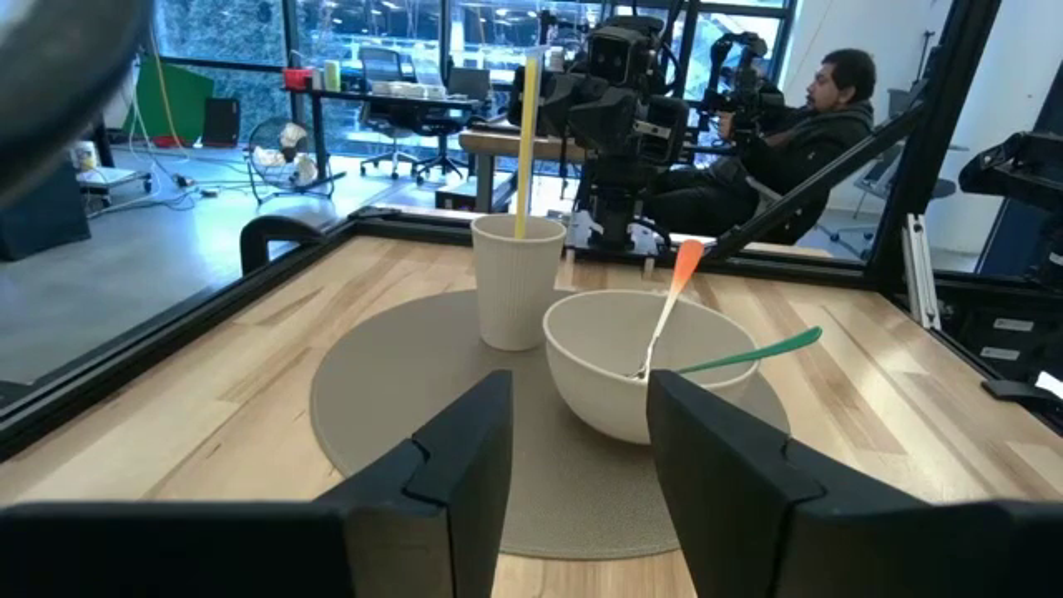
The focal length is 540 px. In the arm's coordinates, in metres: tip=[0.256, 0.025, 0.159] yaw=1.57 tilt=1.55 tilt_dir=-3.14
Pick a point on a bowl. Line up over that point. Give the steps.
Bowl: at (638, 357)
Spot straight below the gripper: below the picture
Gap right in the picture: about 0.078 m
Gap up in the picture: about 0.305 m
Picture right, in the arm's axes = (cos(yaw), sin(yaw)) = (cos(1.57), sin(1.57)) = (0.001, 1.000)
Picture up, in the arm's axes = (-sin(yaw), cos(yaw)) = (-1.000, 0.001)
Move = gap right * picture right + gap up * picture up = 0.078 * (0.001, 1.000) + 0.305 * (-1.000, 0.001) = (-0.305, 0.078) m
Goal = tip + move = (0.256, 0.025) + (-0.305, 0.078) = (-0.049, 0.103) m
Distance to move = sqrt((-0.305)^2 + 0.078^2) = 0.315 m
Lined up before the move (within 0.02 m)? 0.315 >= 0.02, so no
